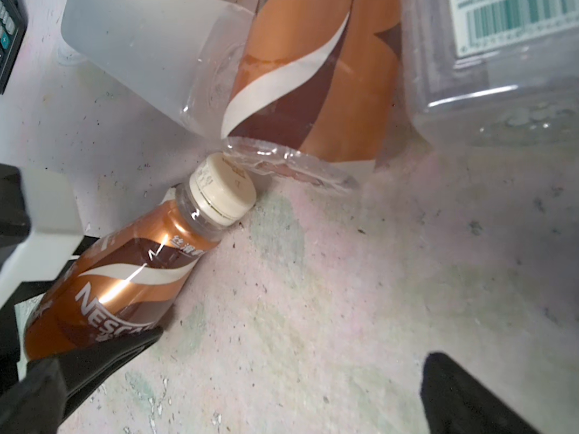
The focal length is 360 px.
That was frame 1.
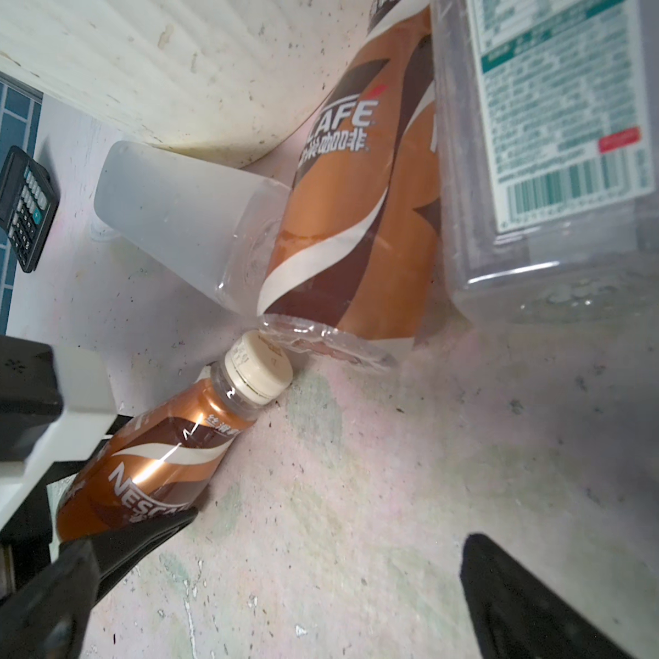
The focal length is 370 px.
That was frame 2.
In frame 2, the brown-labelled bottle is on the left.
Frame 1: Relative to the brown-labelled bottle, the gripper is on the right.
